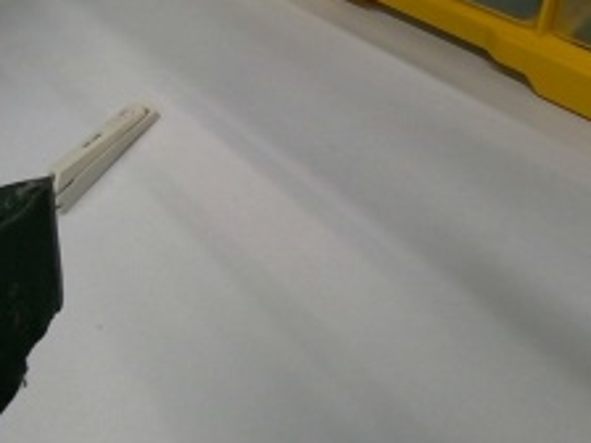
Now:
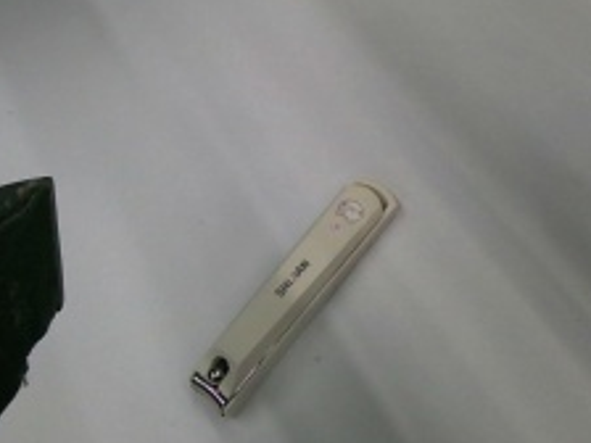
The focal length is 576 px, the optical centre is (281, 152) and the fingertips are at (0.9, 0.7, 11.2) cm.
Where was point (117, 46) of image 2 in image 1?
[7, 75]
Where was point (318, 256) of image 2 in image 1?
[105, 132]
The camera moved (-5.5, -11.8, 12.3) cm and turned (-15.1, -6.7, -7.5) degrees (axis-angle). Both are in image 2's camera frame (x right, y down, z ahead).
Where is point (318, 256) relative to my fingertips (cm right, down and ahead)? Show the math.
Same point in image 1: (105, 132)
Lens distortion: small
Corrected for the turn = (105, 132) rotated by (15.1, 6.7, 7.5) degrees = (184, -41)
Disparity in y = -41 − 256 = -297 px
Pixels from centre = -41 − 152 = -193 px
Depth = (focal length × move down − pixels from centre × move ahead) / disparity = (576 × (-11.8) − (-193) × 12.3) / (-297) = (-6796.8 − (-2373.9)) / (-297) = -4422.9 / (-297) = 14.9 cm
Right of the camera = (x − centre x) × depth / focal length = (318 − 281) × 14.9 / 576 = 1.0 cm
Down from the camera = (y − centre y) × depth / focal length = (256 − 152) × 14.9 / 576 = 2.7 cm
From the fingertips = (right, down, depth) − fingertips = (1.0, 2.7, 14.9) − (0.9, 0.7, 11.2) = (0.1, 2.0, 3.7) cm
Between the fingers? no
